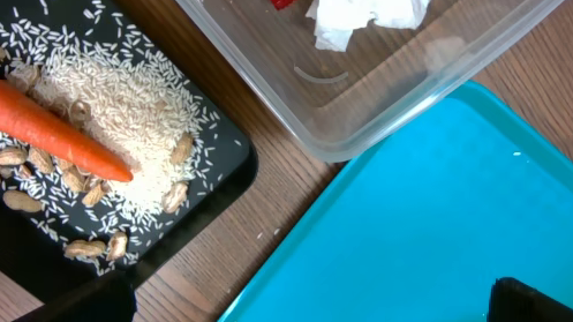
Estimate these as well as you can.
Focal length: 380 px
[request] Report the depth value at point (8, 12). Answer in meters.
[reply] Somewhere near 0.255 meters.
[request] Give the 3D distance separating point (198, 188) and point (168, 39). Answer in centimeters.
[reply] Somewhere around 10.8 centimeters.
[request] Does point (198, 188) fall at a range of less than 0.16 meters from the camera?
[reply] Nope
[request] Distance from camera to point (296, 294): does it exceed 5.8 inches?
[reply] Yep
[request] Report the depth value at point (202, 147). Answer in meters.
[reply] That's 0.277 meters.
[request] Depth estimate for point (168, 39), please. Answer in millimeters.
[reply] Close to 264 millimeters.
